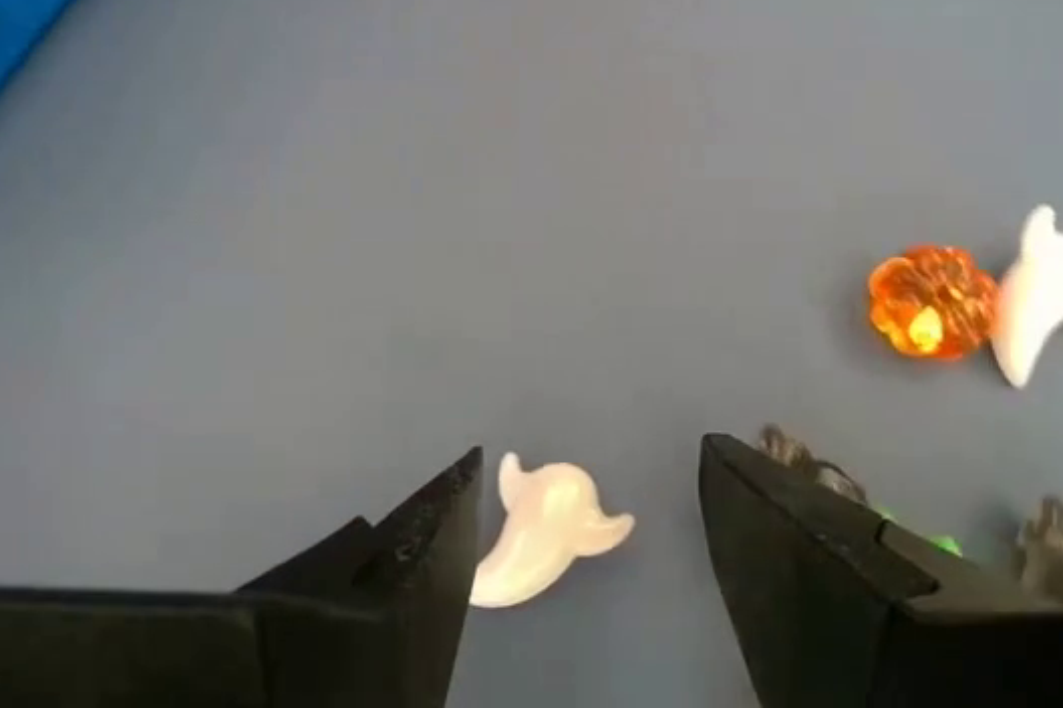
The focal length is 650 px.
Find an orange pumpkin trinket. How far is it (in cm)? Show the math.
Location: (931, 302)
Edge pixels: (932, 246), (932, 357)
Size in the image = 357 - 246 = 111 px
True size ~ 2.3 cm
Depth = focal length * true size / size in the image = 650 * 2.3 / 111 = 13.5 cm
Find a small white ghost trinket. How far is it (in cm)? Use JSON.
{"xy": [548, 532], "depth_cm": 11.8}
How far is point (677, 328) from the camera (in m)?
0.135
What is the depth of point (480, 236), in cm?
14.0
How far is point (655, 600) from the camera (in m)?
0.120
